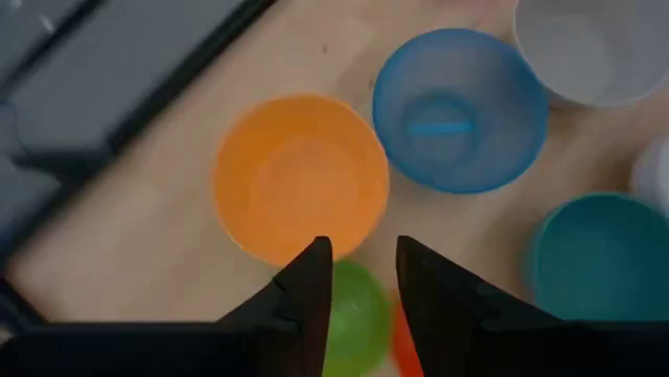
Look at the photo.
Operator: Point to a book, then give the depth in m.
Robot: I can't find the book in this picture.
